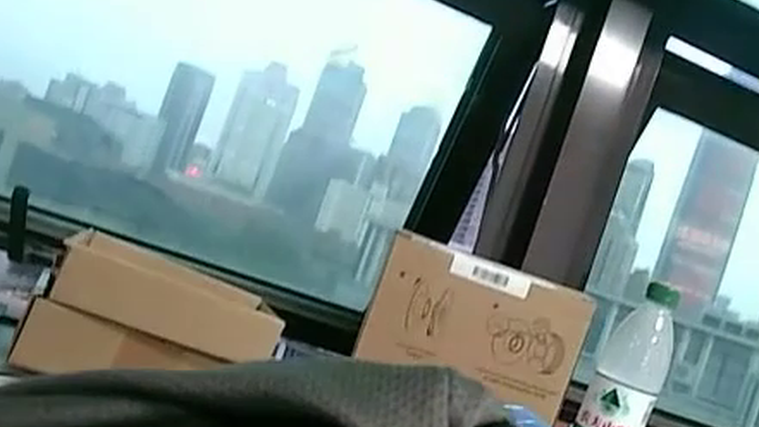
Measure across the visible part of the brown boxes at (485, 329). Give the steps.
True size ~ 18.6 cm
Edges: (374, 291), (576, 361)
Size in pixels = sqrt((576 - 374)**2 + (361 - 291)**2) = 214 px
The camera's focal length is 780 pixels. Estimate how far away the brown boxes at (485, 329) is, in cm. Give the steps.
Depth = focal length * true size / size in pixels = 780 * 18.6 / 214 = 67.8 cm
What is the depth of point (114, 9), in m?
0.82
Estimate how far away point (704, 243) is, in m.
1.00
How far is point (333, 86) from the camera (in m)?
0.87
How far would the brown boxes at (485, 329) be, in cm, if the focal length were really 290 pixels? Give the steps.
Depth = focal length * true size / size in pixels = 290 * 18.6 / 214 = 25.2 cm
